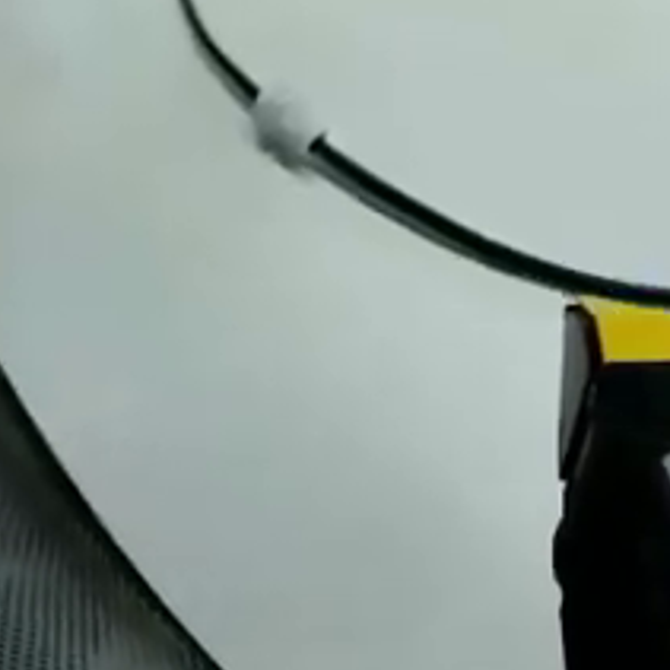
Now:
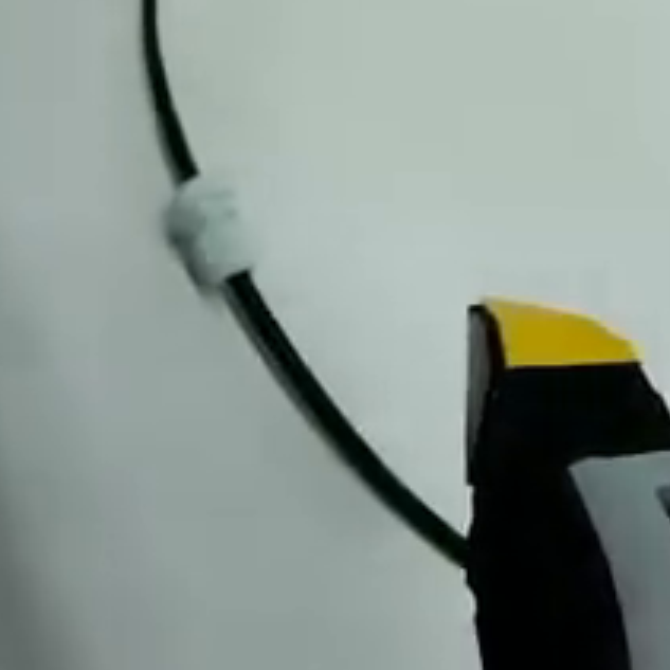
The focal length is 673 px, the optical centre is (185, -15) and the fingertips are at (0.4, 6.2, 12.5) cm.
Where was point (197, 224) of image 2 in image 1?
[277, 114]
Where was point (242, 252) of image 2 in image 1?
[313, 122]
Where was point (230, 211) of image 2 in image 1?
[294, 98]
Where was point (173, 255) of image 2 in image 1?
[264, 156]
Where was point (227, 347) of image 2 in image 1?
[322, 199]
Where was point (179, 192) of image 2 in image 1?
[252, 108]
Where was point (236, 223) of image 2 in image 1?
[302, 104]
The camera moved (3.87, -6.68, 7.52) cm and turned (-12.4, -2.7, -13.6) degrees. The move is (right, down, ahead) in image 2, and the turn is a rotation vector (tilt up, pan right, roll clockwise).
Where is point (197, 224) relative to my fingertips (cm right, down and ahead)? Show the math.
Match in image 1: (277, 114)
Lens distortion: small
Without the rotation = (277, 114) rotated by (12.4, 2.7, 13.6) degrees = (292, -10)
Shift in y = -10 - 224 = -234 px
Pixels from centre = -10 - (-15) = 5 px
Depth = (focal length * move down - pixels from centre * move ahead) / shift = (673 * (-6.68) - 5 * 7.52) / (-234) = (-4495.64 - 37.6) / (-234) = -4533.24 / (-234) = 19.4 cm
Right of the camera: about 0.4 cm
Down from the camera: about 7.2 cm
Offset = (right, down, depth) - fingertips = (0.4, 7.2, 19.4) - (0.4, 6.2, 12.5) = (0.0, 1.0, 6.9) cm
If I closed now, would that point be between the fingertips? no
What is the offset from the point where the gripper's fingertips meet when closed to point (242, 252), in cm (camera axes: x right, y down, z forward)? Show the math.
Match in image 1: (313, 122)
Lens distortion: noticeable, but triangulation still works here
Without the rotation = (313, 122) rotated by (12.4, 2.7, 13.6) degrees = (324, 6)
Shift in y = 6 - 252 = -246 px
Pixels from centre = 6 - (-15) = 21 px
Depth = (focal length * move down - pixels from centre * move ahead) / shift = (673 * (-6.68) - 21 * 7.52) / (-246) = (-4495.64 - 157.92) / (-246) = -4653.56 / (-246) = 18.9 cm
Right of the camera: about 1.7 cm
Down from the camera: about 8.0 cm
Offset = (right, down, depth) - fingertips = (1.7, 8.0, 18.9) - (0.4, 6.2, 12.5) = (1.3, 1.8, 6.4) cm
If I closed now, would that point be between the fingertips? no
